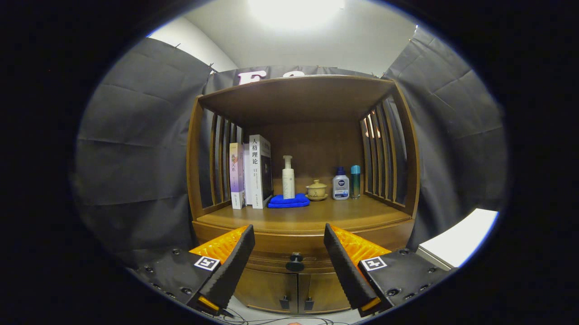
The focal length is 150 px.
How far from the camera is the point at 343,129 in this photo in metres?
0.615

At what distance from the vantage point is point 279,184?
0.626m

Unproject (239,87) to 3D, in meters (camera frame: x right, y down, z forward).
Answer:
(-0.141, -0.246, 0.317)

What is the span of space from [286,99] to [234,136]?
27.5 cm

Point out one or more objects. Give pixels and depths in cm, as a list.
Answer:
- small lidded cup (316,189): 51.7 cm
- closed drawer (276,261): 26.0 cm
- folded blue cloth (288,201): 45.9 cm
- white pump bottle (288,178): 52.0 cm
- teal can (355,181): 51.1 cm

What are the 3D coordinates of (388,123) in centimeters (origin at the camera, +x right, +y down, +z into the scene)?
(28.2, -15.5, 35.4)

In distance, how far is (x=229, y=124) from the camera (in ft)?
1.684

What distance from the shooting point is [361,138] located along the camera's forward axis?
59.7 cm

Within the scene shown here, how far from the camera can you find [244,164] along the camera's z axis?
0.482 metres

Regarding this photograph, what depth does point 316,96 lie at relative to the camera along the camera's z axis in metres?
0.391

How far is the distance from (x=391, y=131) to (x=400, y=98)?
0.400ft

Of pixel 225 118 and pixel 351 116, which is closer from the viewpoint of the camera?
pixel 225 118

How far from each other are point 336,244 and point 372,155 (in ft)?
1.602

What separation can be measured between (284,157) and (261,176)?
0.122m

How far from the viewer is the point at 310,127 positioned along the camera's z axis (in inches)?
24.97

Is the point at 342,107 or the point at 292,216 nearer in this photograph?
the point at 292,216

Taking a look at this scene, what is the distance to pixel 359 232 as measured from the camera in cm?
24.7

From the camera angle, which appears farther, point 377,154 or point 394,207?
point 377,154
